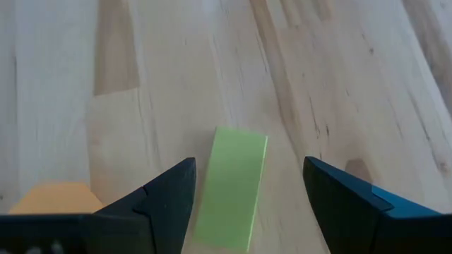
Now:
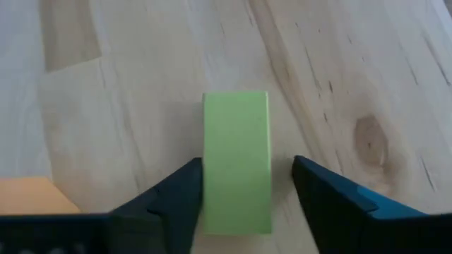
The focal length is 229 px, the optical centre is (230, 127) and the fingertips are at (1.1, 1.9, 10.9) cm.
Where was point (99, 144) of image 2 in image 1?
[130, 159]
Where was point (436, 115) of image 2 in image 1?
[414, 163]
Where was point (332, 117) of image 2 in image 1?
[326, 157]
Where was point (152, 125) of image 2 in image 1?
[175, 147]
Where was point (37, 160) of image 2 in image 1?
[79, 167]
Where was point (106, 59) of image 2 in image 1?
[144, 89]
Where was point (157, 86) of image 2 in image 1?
[182, 115]
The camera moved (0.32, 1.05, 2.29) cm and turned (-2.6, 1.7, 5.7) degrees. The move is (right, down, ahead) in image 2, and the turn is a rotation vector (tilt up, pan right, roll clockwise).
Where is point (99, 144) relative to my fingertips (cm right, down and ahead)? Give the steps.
In image 1: (130, 159)
Lens distortion: small
Corrected for the turn = (130, 159) rotated by (2.6, -1.7, -5.7) degrees = (126, 159)
Parallax in x = 126 − 99 = 27 px
Pixels from centre = 126 − 230 = -104 px
Depth = (focal length × move right − pixels from centre × move ahead) ÷ parallax = (229 × 0.32 − (-104) × 2.29) ÷ 27 = (73.28 − (-238.16)) ÷ 27 = 311.44 ÷ 27 = 11.5 cm
Right of the camera = (x − centre x) × depth ÷ focal length = (99 − 230) × 11.5 ÷ 229 = -6.6 cm
Down from the camera = (y − centre y) × depth ÷ focal length = (144 − 127) × 11.5 ÷ 229 = 0.9 cm
From the fingertips = (right, down, depth) − fingertips = (-6.6, 0.9, 11.5) − (1.1, 1.9, 10.9) = (-7.7, -1.0, 0.6) cm
Would closing now pinch that exact spot? no
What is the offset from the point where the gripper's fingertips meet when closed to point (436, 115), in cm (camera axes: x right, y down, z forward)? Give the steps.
In image 1: (414, 163)
Lens distortion: small
Corrected for the turn = (414, 163) rotated by (2.6, -1.7, -5.7) degrees = (404, 134)
Parallax in x = 404 − 436 = -32 px
Pixels from centre = 404 − 230 = 174 px
Depth = (focal length × move right − pixels from centre × move ahead) ÷ parallax = (229 × 0.32 − 174 × 2.29) ÷ (-32) = (73.28 − 398.46) ÷ (-32) = -325.18 ÷ (-32) = 10.2 cm
Right of the camera = (x − centre x) × depth ÷ focal length = (436 − 230) × 10.2 ÷ 229 = 9.2 cm
Down from the camera = (y − centre y) × depth ÷ focal length = (115 − 127) × 10.2 ÷ 229 = -0.5 cm
From the fingertips = (right, down, depth) − fingertips = (9.2, -0.5, 10.2) − (1.1, 1.9, 10.9) = (8.1, -2.4, -0.7) cm
Would closing now pinch that exact spot? no
